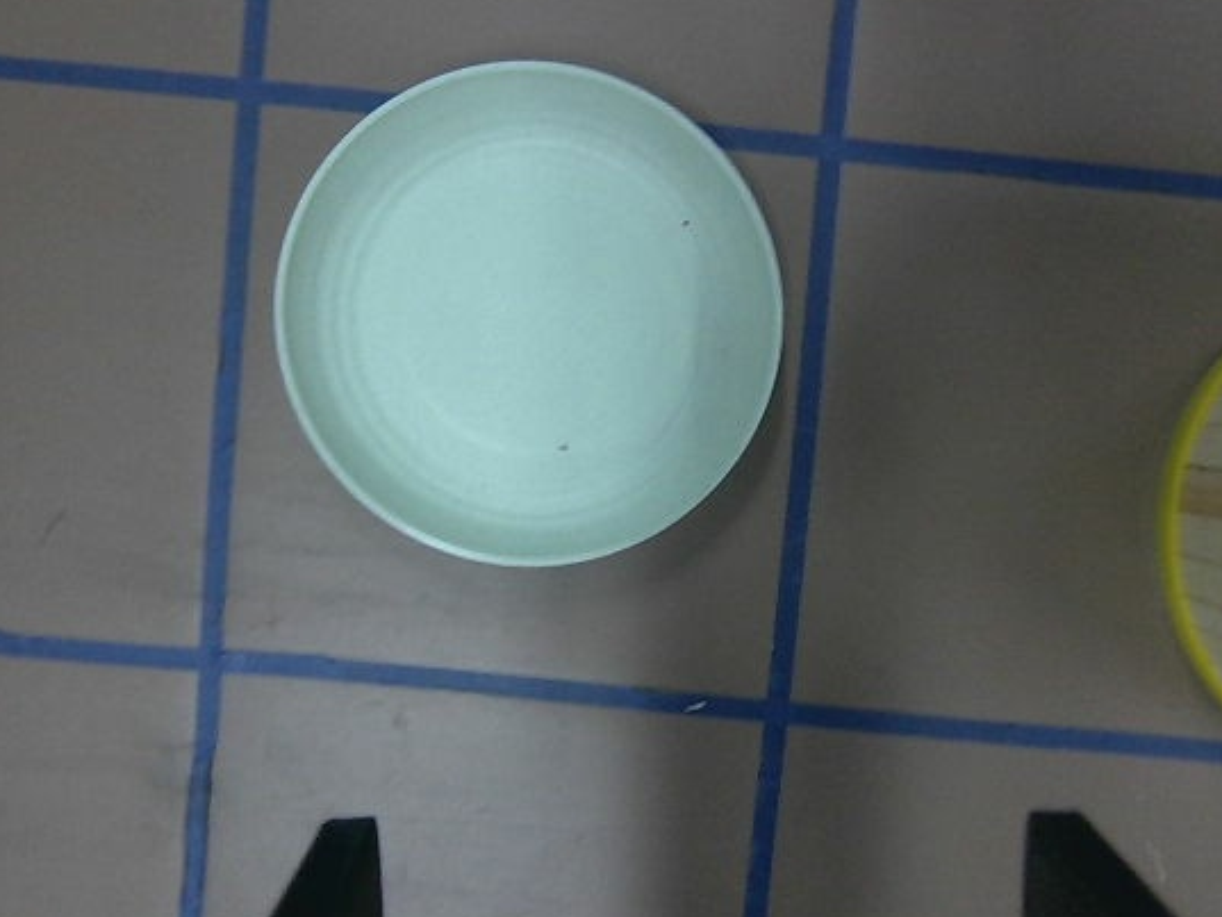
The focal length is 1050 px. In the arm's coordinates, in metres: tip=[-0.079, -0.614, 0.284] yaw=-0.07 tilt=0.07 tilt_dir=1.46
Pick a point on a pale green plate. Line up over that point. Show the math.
Pale green plate: at (529, 310)
Spot straight below the gripper: (642, 570)
Offset right in the image ≈ -0.046 m
Offset up in the image ≈ 0.110 m
Image right, in the arm's axes = (cos(yaw), sin(yaw)) = (cos(-0.07), sin(-0.07)) = (0.998, -0.070)
Image up, in the arm's axes = (-sin(yaw), cos(yaw)) = (0.070, 0.998)
Move = offset right * image right + offset up * image up = -0.046 * (0.998, -0.070) + 0.110 * (0.070, 0.998) = (-0.038, 0.113) m
New position = tip + move = (-0.079, -0.614) + (-0.038, 0.113) = (-0.117, -0.501) m
Length of the move = sqrt((-0.038)^2 + 0.113^2) = 0.119 m
Lined up to begin with (within 0.02 m)? 0.119 >= 0.02, so no
